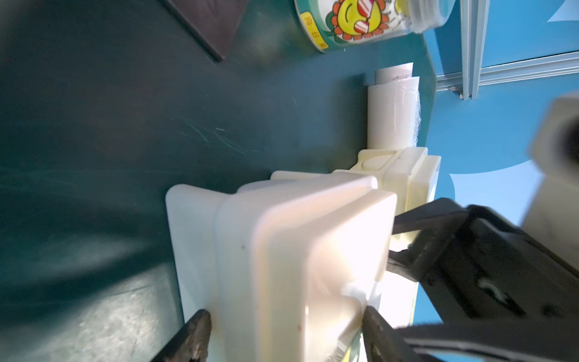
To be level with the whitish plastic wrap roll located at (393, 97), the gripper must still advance 6.9 inches.
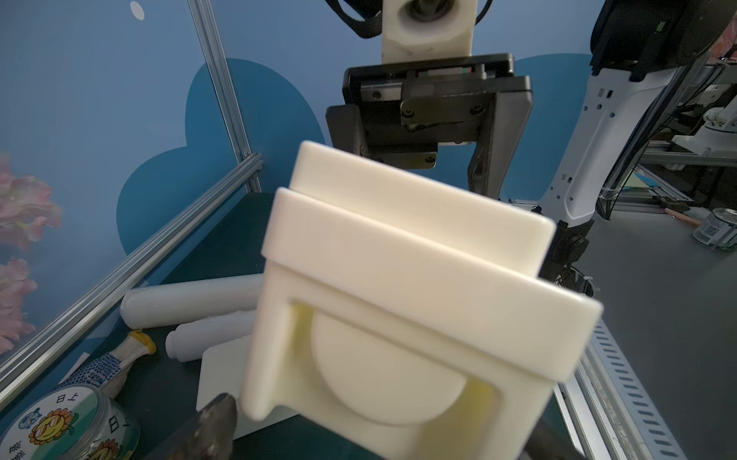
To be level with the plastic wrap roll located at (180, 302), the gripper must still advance 10.5 inches.
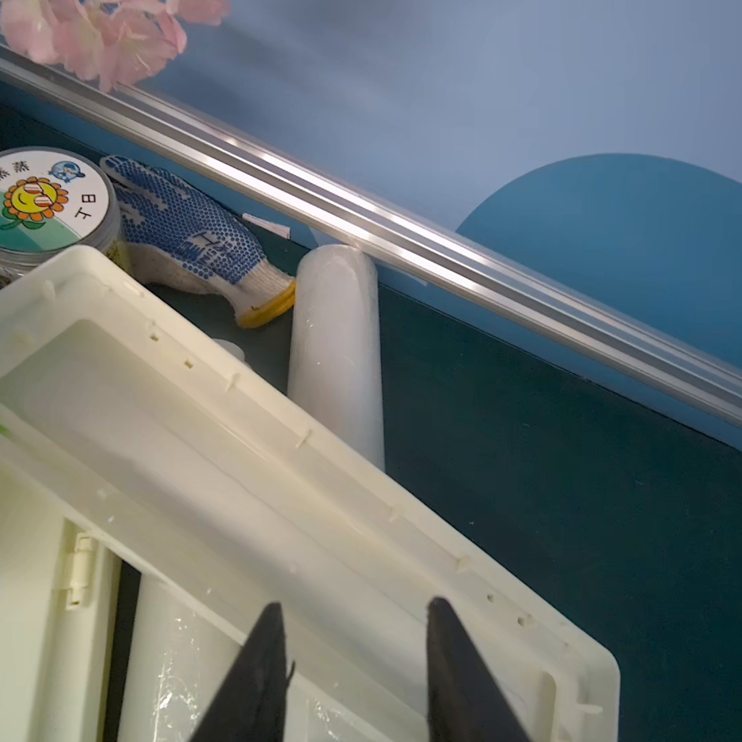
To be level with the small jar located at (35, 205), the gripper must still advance 8.6 inches.
